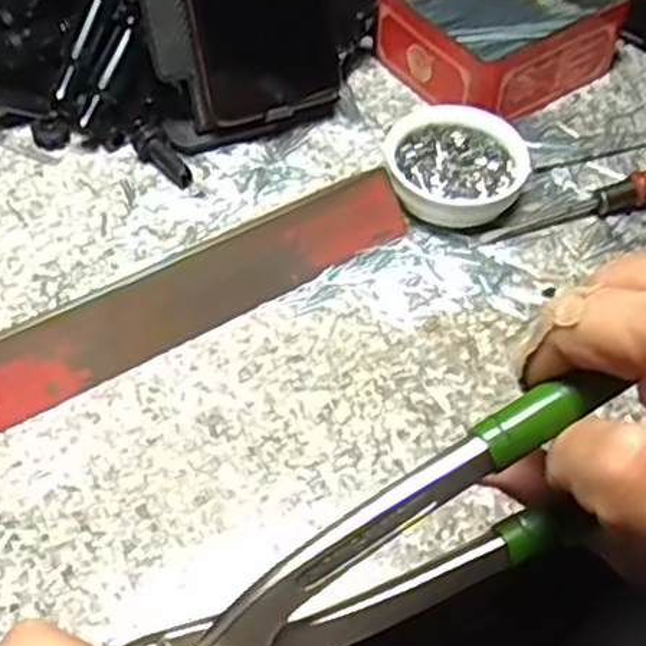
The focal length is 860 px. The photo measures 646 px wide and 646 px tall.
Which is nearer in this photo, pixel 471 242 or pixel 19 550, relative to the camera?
pixel 19 550

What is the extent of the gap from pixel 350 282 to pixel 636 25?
29.4 centimetres

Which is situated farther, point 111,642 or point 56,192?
point 56,192

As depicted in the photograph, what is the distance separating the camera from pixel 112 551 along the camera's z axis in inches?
13.25

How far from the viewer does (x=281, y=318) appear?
413 millimetres

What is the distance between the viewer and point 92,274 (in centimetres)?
42.9

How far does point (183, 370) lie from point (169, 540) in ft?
0.276

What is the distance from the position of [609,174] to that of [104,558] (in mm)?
338

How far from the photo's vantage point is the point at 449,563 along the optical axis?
0.703 ft

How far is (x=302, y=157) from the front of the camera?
488mm

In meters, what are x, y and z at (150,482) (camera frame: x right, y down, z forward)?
(-0.072, 0.067, 0.356)

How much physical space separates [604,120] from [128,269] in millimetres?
293

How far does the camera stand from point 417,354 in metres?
0.402

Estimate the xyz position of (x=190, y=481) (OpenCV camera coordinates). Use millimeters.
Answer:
(-55, 66, 357)

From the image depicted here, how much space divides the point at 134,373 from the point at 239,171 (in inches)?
5.55

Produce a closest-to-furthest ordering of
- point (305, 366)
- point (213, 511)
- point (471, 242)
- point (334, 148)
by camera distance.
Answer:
point (213, 511) < point (305, 366) < point (471, 242) < point (334, 148)

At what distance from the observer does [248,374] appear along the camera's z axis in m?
0.393

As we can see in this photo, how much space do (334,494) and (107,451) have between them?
99mm

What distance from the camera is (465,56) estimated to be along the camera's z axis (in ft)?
1.553

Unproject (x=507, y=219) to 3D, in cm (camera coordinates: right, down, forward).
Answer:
(9.9, -5.5, 46.3)

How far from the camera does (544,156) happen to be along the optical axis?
491 mm

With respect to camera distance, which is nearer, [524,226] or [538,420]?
[538,420]

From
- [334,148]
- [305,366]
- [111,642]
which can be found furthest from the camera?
[334,148]
